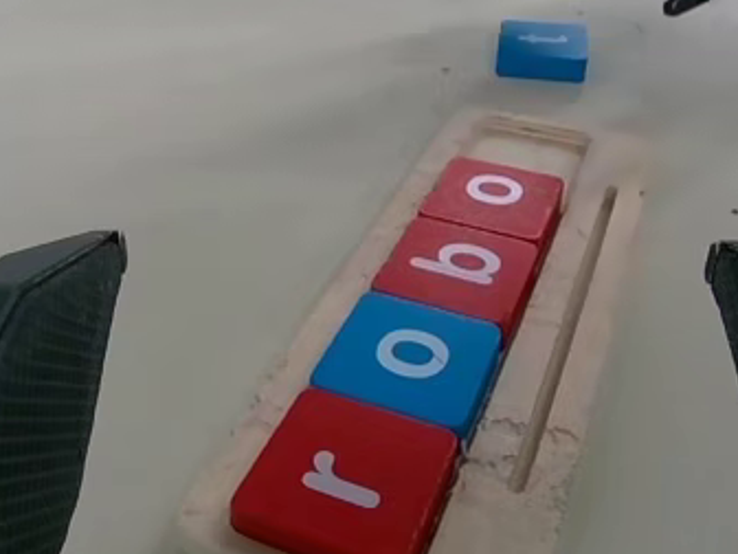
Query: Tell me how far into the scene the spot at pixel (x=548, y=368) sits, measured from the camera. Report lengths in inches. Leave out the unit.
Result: 7.5
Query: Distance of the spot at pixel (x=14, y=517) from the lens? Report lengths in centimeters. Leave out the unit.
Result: 7.3
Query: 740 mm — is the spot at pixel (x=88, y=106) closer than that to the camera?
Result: Yes
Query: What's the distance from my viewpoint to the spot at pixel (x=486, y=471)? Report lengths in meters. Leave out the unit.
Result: 0.166
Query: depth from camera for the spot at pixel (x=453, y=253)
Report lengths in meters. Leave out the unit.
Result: 0.214
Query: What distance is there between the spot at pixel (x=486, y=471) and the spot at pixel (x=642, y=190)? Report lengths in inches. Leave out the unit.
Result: 5.1
